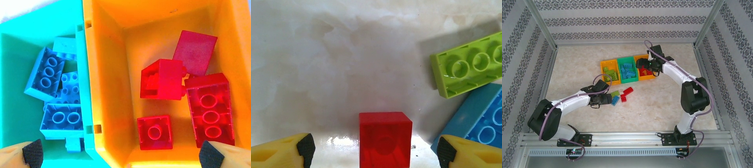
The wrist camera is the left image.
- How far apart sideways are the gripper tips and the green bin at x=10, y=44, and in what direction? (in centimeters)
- 12.9 cm left.
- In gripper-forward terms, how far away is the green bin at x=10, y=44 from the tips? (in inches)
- 5.6 in.
